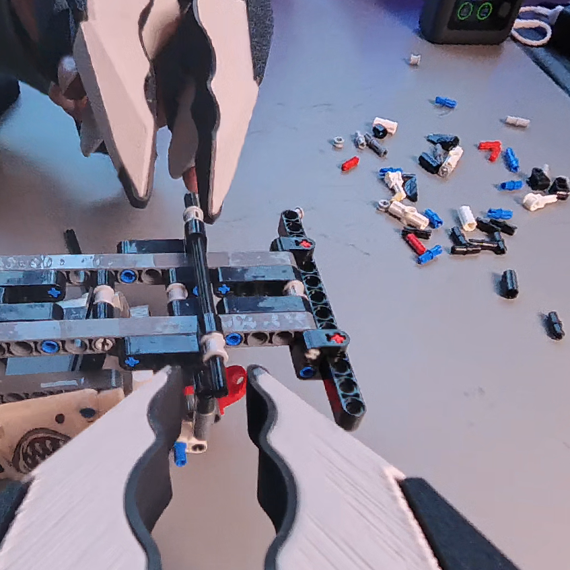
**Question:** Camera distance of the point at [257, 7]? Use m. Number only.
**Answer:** 0.274

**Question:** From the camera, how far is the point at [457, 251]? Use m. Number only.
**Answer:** 0.338

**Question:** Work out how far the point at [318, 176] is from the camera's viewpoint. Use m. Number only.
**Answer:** 0.389

